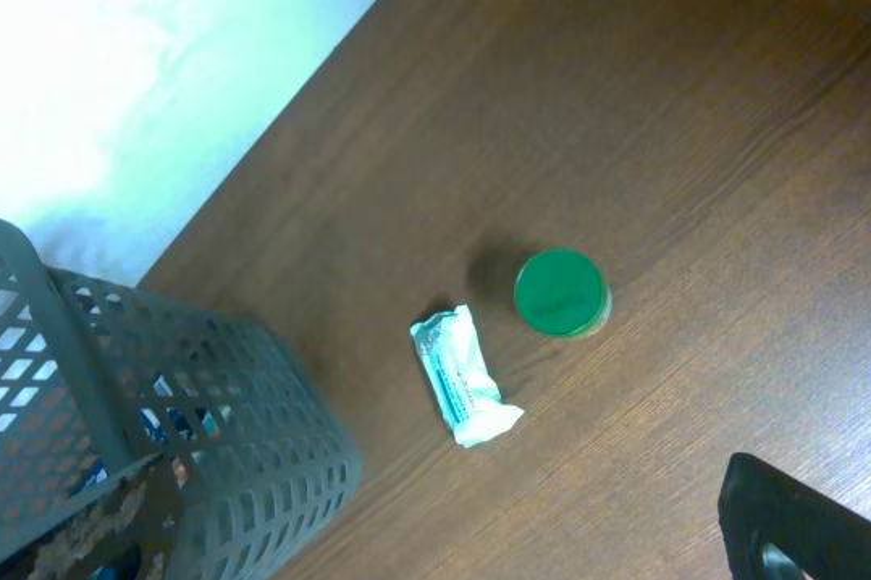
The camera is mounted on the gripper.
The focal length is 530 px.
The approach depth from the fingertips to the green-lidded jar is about 28 centimetres.
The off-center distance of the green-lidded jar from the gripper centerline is 8 centimetres to the right.
